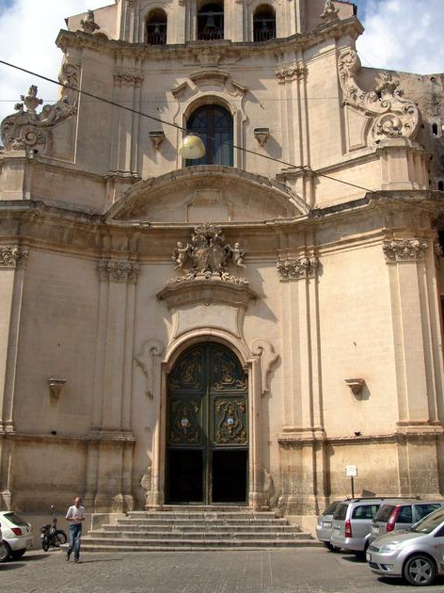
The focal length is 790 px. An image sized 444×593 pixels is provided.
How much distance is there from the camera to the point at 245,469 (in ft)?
74.0

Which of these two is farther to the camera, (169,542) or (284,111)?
(284,111)

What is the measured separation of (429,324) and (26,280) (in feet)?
36.7

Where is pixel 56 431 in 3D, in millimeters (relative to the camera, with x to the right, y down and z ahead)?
(-4563, 3727, 21758)

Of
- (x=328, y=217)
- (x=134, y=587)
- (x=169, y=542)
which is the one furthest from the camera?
(x=328, y=217)

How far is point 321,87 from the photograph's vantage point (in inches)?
969

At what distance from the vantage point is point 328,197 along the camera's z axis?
77.1 ft

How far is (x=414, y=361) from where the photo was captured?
67.7 feet

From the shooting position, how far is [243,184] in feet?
78.4

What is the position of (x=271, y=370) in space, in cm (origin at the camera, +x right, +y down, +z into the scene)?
(142, 212, 2274)

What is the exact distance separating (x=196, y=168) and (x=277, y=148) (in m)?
2.81

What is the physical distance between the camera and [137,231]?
2375 centimetres

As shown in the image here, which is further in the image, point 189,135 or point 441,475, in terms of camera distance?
point 189,135

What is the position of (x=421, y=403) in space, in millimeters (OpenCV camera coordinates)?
(5109, 2726, 20345)

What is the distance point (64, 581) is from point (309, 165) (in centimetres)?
1463

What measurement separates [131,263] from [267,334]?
4.65m

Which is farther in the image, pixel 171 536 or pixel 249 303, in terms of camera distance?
pixel 249 303

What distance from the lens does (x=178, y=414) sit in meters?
23.0

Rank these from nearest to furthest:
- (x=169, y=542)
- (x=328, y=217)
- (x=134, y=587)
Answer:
(x=134, y=587), (x=169, y=542), (x=328, y=217)

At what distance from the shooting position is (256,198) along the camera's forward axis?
944 inches

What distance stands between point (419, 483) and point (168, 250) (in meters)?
9.78

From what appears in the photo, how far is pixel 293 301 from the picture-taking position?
23.1 metres

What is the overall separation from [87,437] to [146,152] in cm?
910
